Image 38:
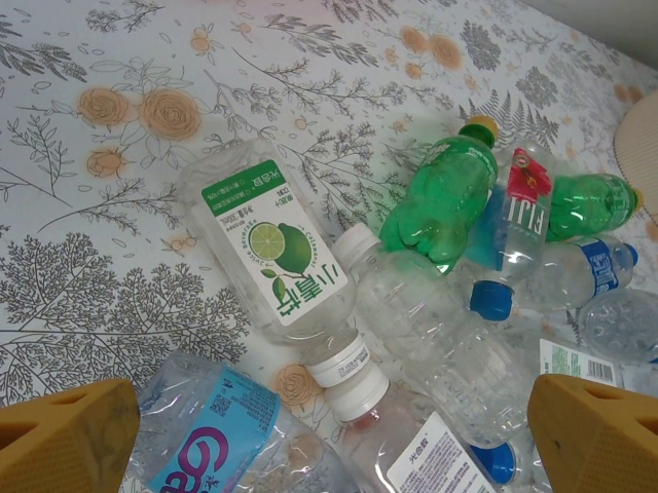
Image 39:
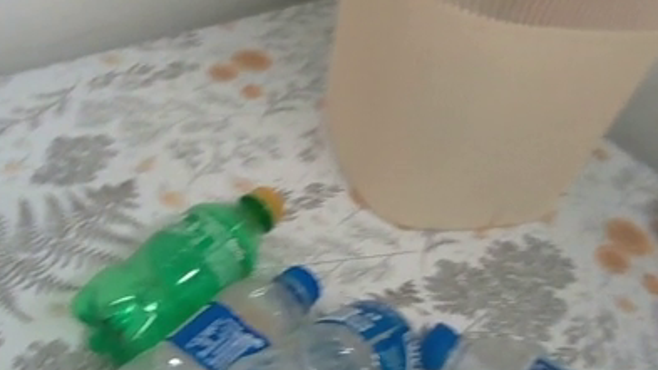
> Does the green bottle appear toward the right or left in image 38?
right
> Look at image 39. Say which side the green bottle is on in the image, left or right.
left
